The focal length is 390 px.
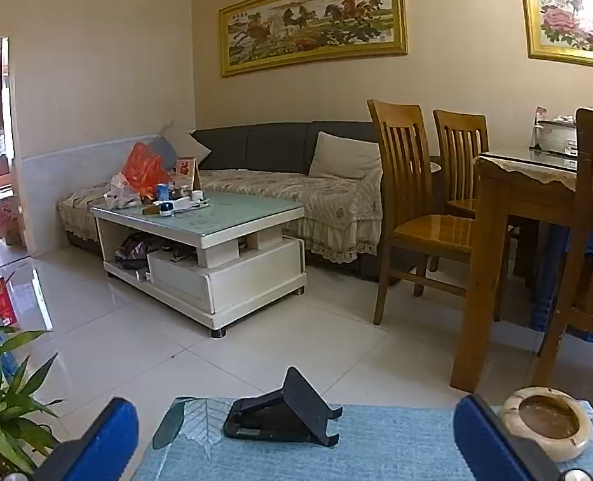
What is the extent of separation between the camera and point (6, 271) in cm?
248.0

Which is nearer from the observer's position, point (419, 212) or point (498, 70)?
point (419, 212)

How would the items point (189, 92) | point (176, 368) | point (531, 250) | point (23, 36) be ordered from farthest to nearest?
point (189, 92) > point (23, 36) > point (531, 250) > point (176, 368)

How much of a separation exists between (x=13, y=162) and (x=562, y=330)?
365.5 centimetres

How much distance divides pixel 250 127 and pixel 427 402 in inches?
107.70

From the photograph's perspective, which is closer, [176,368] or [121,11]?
[176,368]

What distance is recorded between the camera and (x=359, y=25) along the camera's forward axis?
8.358 ft

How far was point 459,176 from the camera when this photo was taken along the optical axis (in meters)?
2.021

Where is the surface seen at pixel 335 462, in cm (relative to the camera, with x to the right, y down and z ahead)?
(4.5, 25.4, 39.7)

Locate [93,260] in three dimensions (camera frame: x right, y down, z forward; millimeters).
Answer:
(-1481, 112, 2576)

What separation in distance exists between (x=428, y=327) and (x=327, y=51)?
7.313 feet

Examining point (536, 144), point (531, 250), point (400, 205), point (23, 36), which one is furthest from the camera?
point (23, 36)

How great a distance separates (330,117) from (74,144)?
2.161m

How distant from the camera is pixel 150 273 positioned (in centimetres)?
180.2

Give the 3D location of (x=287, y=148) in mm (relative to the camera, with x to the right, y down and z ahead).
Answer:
(-67, -709, 2934)

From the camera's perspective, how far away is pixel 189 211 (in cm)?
176.1

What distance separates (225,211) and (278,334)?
59.8cm

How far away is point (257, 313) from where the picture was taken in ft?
5.686

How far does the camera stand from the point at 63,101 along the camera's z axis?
108.71 inches

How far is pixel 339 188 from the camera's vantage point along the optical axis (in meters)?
2.196

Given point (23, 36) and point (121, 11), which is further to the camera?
point (121, 11)

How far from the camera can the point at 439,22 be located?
219.3 cm

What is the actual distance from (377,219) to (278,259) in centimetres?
52.8
